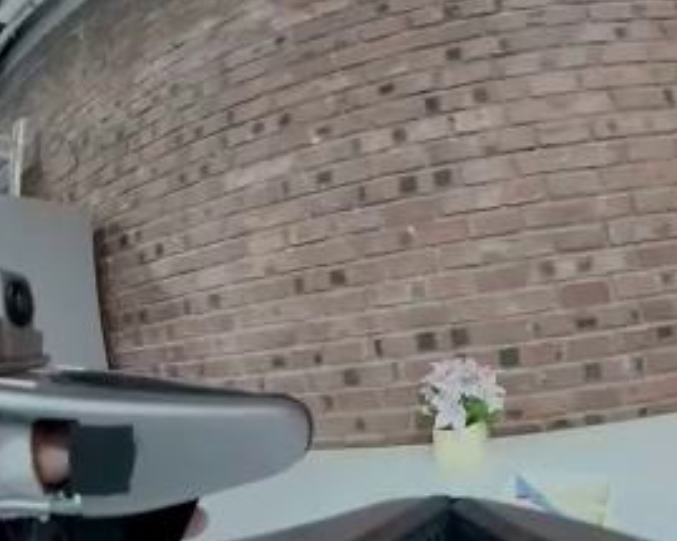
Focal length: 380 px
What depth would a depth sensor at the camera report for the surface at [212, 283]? 104 centimeters.
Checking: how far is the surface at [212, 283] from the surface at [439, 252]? 60 centimeters.
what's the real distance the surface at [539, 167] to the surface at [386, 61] 44 centimeters.
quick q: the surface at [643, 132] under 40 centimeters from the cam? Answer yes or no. No.
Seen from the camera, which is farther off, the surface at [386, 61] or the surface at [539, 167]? The surface at [386, 61].
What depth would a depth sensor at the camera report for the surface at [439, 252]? 79 centimeters.
